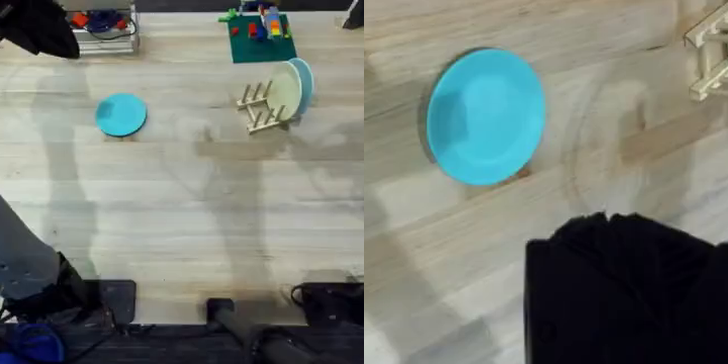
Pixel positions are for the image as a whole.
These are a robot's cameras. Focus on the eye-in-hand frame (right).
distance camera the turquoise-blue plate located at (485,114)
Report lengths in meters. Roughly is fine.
Roughly 0.34 m.

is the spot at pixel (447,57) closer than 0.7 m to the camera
yes

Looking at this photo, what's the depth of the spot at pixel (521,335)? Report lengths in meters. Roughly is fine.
Estimated at 0.47 m.

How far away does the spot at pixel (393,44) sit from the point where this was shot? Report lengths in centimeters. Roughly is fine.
It's 28 cm away.

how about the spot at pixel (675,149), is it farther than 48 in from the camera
no

